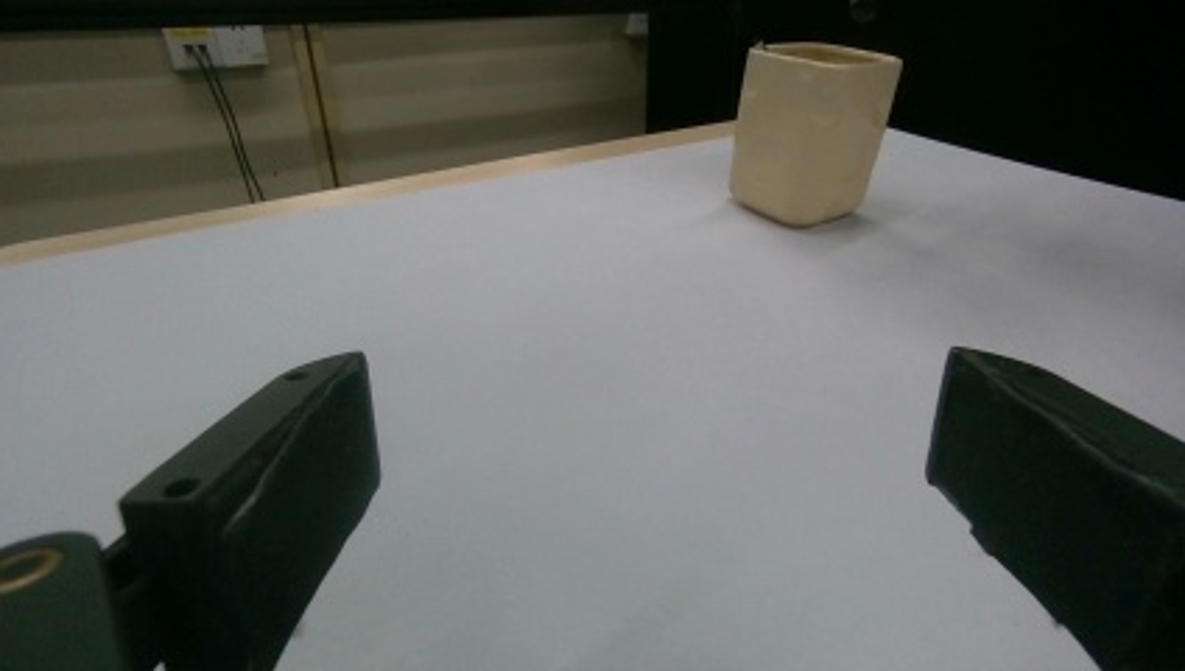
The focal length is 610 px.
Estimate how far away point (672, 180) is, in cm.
49.8
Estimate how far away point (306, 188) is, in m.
1.417
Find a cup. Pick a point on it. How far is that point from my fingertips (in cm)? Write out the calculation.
Where the fingertips would meet: pixel (644, 376), depth: about 11.4 cm
Cup: pixel (811, 132), depth: about 38.4 cm
Forward = object depth - fingertip depth = 38.4 - 11.4 = 27.0 cm
Right of the fingertips: about 12.9 cm
Down from the fingertips: about -13.7 cm
Distance = sqrt(forward^2 + right^2 + down^2) = sqrt(27.0^2 + 12.9^2 + (-13.7)^2) = 32.9 cm
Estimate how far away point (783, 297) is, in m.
0.345
